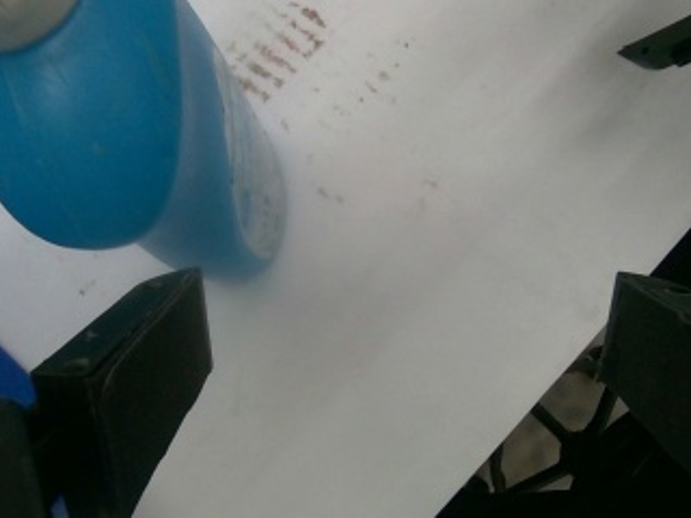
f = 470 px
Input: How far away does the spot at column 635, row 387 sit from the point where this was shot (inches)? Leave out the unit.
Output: 3.4
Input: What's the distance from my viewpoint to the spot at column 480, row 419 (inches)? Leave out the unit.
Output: 9.9
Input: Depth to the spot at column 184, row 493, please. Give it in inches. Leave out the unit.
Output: 9.9
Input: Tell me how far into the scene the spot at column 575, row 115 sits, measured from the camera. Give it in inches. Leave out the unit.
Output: 10.3
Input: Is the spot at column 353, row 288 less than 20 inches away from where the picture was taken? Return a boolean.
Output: True
